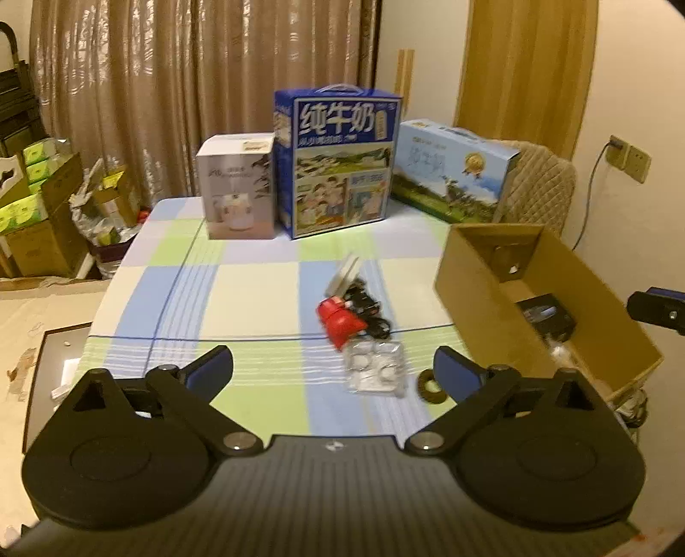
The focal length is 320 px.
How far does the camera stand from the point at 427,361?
0.423m

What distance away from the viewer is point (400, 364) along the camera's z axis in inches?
16.38

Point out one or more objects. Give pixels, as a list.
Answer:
- dark ring [430,386]
- clear blister pack [376,369]

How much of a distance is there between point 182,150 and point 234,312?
4.277ft

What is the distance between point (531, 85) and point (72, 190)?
161.9 centimetres

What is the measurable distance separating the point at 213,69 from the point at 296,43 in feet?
1.337

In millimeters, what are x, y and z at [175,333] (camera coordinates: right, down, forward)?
(-236, 92, 428)

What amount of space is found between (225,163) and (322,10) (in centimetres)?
118.1

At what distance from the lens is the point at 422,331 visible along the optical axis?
0.467 metres

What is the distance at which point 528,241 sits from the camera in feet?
1.674

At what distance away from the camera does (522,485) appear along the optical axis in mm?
41

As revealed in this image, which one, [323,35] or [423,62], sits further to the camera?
[323,35]

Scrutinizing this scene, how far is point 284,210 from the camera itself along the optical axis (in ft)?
2.046

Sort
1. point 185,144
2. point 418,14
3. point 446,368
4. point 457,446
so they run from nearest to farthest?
point 457,446 → point 446,368 → point 418,14 → point 185,144

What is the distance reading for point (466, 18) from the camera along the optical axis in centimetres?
56.6

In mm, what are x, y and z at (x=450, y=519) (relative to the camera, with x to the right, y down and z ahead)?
(19, 41, 38)

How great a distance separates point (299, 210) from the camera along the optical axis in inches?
23.59

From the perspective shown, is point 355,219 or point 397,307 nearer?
point 397,307
